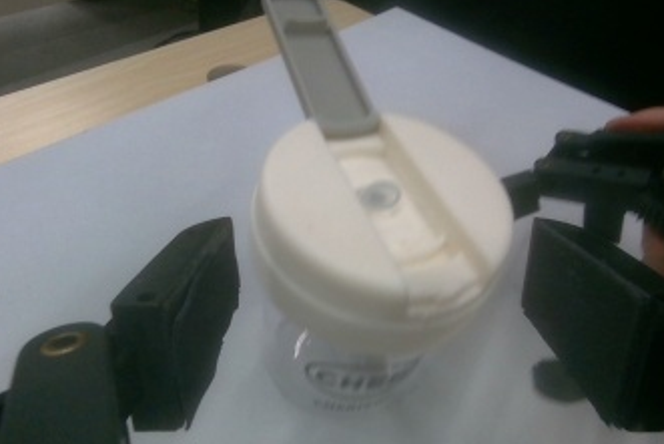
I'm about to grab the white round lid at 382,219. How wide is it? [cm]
approximately 7.0 cm
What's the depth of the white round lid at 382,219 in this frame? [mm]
approximately 130 mm
